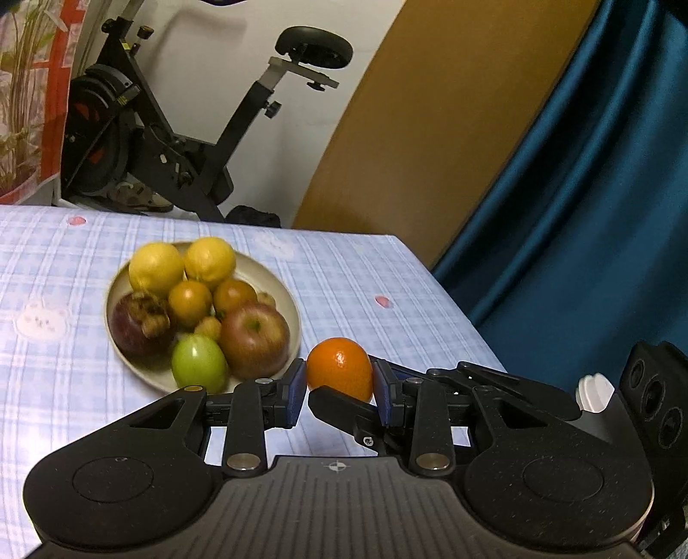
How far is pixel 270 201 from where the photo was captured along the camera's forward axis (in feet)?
4.073

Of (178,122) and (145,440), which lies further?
(178,122)

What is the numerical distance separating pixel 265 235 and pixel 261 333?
239 millimetres

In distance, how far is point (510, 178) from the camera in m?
0.522

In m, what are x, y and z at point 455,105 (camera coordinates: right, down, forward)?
(0.205, -0.320, 0.463)

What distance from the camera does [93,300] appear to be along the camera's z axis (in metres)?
0.247

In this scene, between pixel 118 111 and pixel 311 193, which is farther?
pixel 118 111

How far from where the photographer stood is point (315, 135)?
108.4 centimetres

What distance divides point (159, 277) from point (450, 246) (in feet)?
1.846

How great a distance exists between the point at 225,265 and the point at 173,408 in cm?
23.2

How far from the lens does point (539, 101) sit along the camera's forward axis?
430mm

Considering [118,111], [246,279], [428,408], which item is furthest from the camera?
[118,111]

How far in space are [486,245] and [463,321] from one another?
20.5cm

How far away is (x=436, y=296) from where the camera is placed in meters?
0.530

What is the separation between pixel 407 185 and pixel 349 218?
0.429 ft

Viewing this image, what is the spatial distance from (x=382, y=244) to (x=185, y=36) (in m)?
1.086

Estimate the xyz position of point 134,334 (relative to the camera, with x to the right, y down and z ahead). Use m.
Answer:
(-0.150, 0.033, 0.201)

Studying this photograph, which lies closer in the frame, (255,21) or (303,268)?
(303,268)

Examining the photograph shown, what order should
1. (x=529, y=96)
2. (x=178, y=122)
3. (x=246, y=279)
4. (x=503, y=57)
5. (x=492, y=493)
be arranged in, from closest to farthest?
1. (x=492, y=493)
2. (x=246, y=279)
3. (x=503, y=57)
4. (x=529, y=96)
5. (x=178, y=122)

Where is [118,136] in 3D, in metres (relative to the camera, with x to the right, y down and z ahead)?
(-0.709, -0.495, 0.771)

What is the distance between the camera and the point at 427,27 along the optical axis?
0.381 m

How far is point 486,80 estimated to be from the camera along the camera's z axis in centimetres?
42.6

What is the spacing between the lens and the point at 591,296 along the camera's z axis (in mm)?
375
